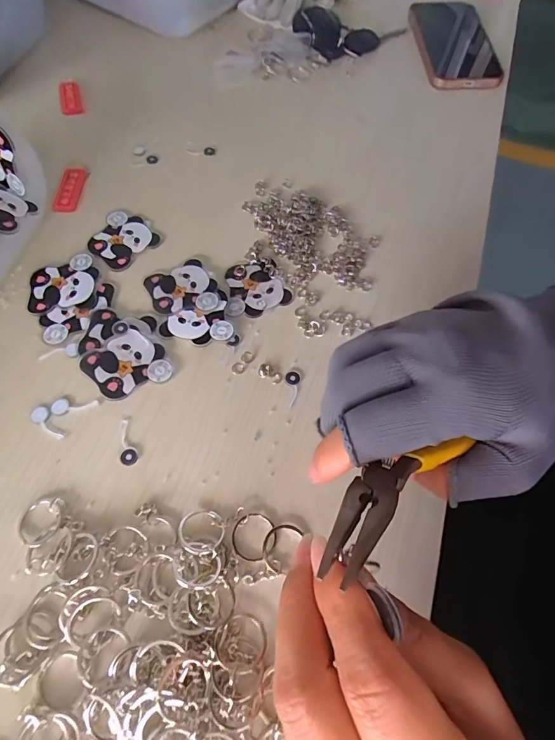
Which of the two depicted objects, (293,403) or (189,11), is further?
(189,11)

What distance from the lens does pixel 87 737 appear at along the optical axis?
0.18 m

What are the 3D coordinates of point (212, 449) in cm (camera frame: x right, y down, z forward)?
(-3.9, 4.8, 24.6)

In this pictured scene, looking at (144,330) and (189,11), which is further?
(189,11)

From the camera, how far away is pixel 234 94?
0.41 meters

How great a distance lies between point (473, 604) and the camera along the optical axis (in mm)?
228

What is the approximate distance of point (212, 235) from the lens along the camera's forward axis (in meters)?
0.32

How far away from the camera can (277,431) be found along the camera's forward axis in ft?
0.82

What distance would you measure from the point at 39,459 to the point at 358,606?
7.98 inches

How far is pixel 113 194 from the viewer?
1.104ft

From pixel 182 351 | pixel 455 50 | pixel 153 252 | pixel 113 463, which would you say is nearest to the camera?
pixel 113 463

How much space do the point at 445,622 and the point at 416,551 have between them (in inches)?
1.75

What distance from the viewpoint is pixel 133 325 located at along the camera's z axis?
0.907 feet

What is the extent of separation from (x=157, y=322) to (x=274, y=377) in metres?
0.09

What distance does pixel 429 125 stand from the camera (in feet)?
1.49

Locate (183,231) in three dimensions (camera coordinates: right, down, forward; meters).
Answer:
(-0.073, -0.108, 0.320)

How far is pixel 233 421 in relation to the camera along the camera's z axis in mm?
254

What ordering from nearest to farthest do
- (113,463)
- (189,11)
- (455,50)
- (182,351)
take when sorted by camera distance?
(113,463), (182,351), (189,11), (455,50)

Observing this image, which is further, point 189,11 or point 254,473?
point 189,11

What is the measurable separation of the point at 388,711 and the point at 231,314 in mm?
230

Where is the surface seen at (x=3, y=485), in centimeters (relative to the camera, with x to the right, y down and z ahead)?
(-15.5, 6.6, 23.3)

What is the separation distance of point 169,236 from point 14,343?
13.3cm

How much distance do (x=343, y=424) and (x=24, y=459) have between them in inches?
7.63
